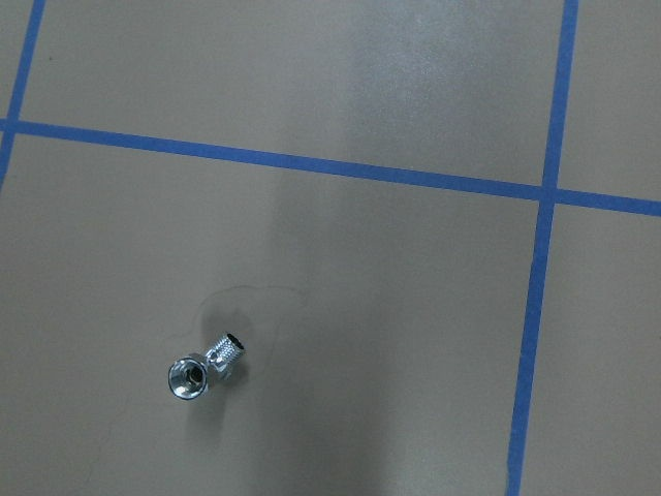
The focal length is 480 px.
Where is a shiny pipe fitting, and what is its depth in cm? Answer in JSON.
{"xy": [193, 372], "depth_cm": 29.7}
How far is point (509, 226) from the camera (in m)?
0.325
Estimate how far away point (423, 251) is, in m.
0.329
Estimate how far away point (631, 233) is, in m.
0.317
